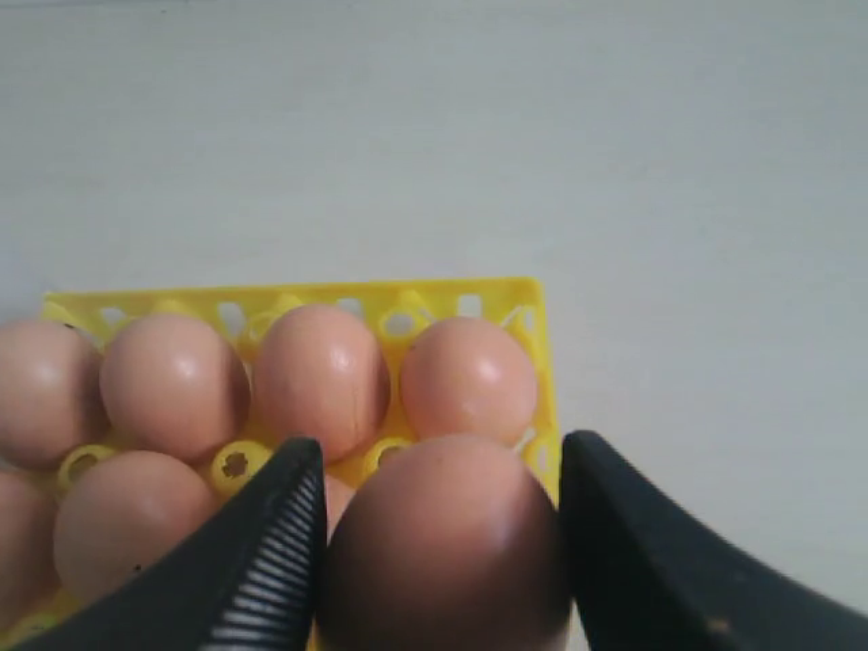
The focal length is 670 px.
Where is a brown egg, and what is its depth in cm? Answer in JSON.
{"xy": [444, 556], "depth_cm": 9.6}
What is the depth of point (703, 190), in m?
0.311
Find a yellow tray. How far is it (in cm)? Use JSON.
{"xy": [396, 308], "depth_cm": 23.9}
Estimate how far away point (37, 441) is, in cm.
20.6
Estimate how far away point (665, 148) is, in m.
0.327
